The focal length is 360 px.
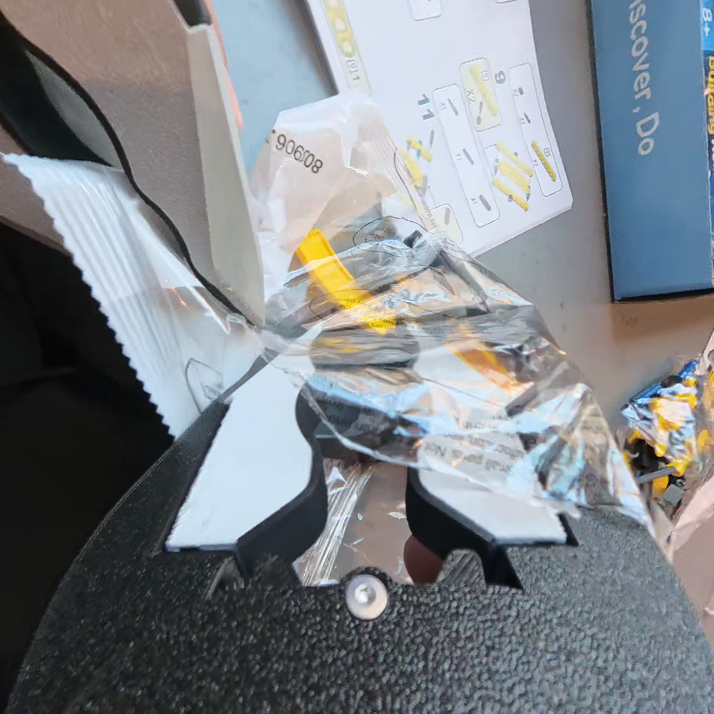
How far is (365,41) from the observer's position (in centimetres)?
16.9

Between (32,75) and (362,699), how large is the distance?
0.121m

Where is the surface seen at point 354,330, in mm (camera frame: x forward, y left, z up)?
(109, 0, 8)

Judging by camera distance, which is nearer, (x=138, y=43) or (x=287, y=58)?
(x=138, y=43)

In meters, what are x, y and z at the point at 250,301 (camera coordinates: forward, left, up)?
(0.098, 0.028, 0.015)

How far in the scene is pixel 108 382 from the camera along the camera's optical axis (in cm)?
30.7

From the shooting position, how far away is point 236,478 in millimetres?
74

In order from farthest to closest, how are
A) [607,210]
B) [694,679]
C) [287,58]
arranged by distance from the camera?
[607,210], [287,58], [694,679]

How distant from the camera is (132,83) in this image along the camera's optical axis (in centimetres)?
6.4

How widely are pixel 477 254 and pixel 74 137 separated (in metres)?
0.175

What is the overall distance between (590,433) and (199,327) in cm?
9.4

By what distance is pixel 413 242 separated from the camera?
0.489 ft

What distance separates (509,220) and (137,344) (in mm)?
199

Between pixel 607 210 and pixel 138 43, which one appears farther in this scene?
pixel 607 210

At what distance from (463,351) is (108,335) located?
31.6cm

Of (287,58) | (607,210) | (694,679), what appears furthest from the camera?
(607,210)

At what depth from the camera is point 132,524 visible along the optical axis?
66mm

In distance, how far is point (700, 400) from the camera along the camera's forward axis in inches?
9.56

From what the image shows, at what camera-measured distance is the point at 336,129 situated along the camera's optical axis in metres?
0.151

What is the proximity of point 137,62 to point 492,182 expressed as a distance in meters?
0.185

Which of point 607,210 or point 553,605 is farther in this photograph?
point 607,210

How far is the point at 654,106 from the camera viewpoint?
0.653 feet

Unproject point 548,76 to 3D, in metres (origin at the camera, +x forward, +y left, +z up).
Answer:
(0.215, -0.114, 0.166)
